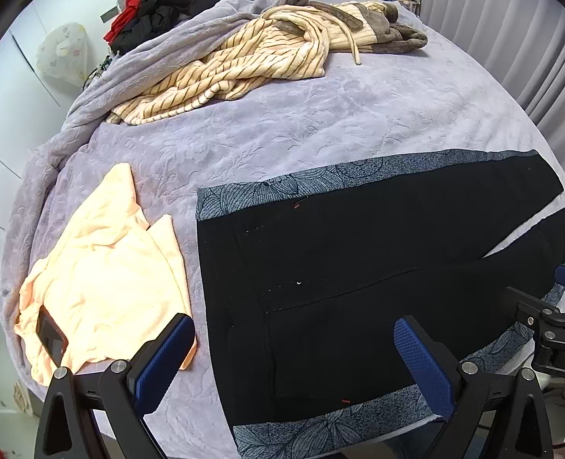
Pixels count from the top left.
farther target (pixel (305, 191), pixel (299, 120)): Pixel (299, 120)
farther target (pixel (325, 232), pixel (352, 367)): Pixel (325, 232)
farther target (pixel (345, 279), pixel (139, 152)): Pixel (139, 152)
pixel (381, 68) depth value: 417 millimetres
